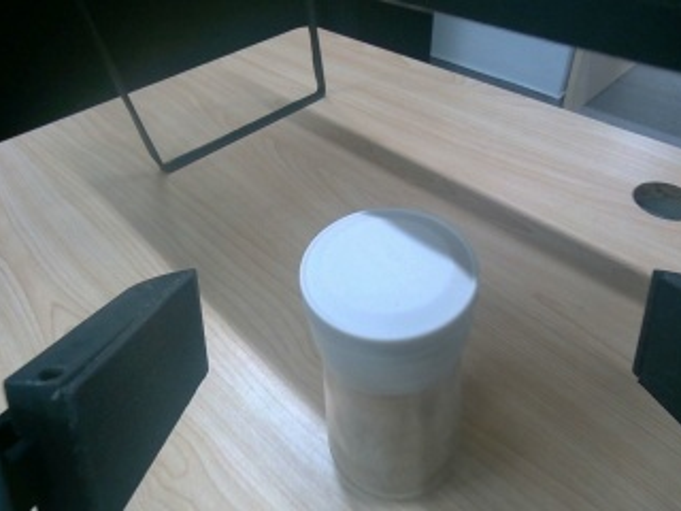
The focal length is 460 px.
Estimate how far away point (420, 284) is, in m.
0.194
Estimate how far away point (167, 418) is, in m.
0.082
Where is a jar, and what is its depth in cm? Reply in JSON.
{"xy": [390, 352], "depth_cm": 18.3}
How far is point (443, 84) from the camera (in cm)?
72.0
